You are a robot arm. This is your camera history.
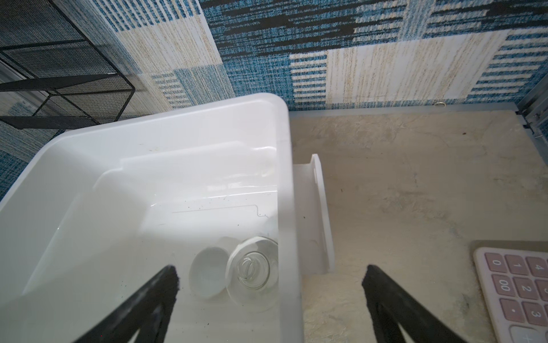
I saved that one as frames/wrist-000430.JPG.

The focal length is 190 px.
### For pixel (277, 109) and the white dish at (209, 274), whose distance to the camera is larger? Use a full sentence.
Of pixel (277, 109) and the white dish at (209, 274), the more remote from the camera is the white dish at (209, 274).

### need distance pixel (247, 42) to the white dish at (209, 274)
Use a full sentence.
Pixel (247, 42) and the white dish at (209, 274) sit about 37.5 cm from each other.

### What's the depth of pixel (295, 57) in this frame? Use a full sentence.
The photo places pixel (295, 57) at a depth of 36.8 cm.

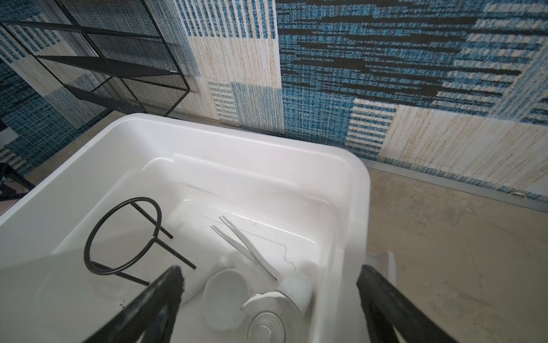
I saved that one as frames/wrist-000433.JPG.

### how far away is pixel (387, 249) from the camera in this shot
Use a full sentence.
Pixel (387, 249) sits 28.5 cm from the camera.

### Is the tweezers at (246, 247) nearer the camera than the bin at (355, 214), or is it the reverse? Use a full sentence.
In the depth comparison of the tweezers at (246, 247) and the bin at (355, 214), the closer one is the bin.

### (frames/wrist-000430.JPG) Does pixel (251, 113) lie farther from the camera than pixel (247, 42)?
no

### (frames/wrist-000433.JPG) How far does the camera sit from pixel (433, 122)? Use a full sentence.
From the lens, pixel (433, 122) is about 31.0 cm away.

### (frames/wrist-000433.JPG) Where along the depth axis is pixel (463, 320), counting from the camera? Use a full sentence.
The estimated depth of pixel (463, 320) from the camera is 22.9 cm.

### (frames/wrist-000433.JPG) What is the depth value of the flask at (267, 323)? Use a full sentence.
In camera coordinates, the flask at (267, 323) has a depth of 20.1 cm.

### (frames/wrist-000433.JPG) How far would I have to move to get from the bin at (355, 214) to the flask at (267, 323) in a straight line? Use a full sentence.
Measured point to point, the bin at (355, 214) and the flask at (267, 323) are 14.8 cm apart.

